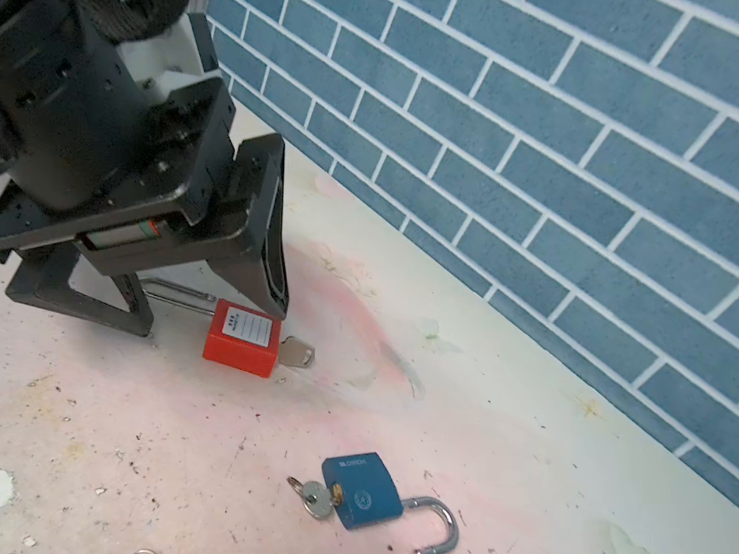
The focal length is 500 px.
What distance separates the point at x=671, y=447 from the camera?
About 19.9 inches

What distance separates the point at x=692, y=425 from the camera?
About 19.5 inches

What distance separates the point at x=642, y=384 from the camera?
About 20.2 inches

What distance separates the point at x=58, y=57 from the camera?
About 5.8 inches

